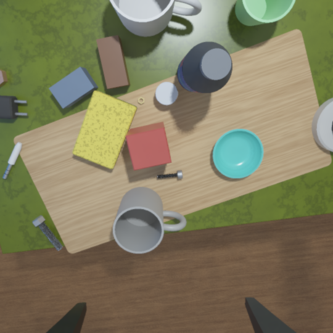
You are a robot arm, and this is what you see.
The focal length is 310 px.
**Question:** What's the depth to the bolt located at [172, 175]? Round it.
**Answer:** 51 cm

**Question:** Is it the case that the block located at [148, 146] lies farther from the camera than the bowl located at [238, 153]?
**Answer:** no

**Question:** The cylinder located at [166, 93] is how far from the camera? Round it.
**Answer:** 46 cm

**Question:** checking depth order, the mug located at [142, 222] or the bottle located at [208, 66] nearer the camera?
**Answer:** the bottle

**Question:** Who's farther from the camera here, the spot at pixel [231, 8] or the spot at pixel [319, 194]?
**Answer:** the spot at pixel [319, 194]

**Question:** Any idea how far the sponge located at [104, 129] is from the spot at pixel [320, 227]? Round it.
**Answer:** 115 cm

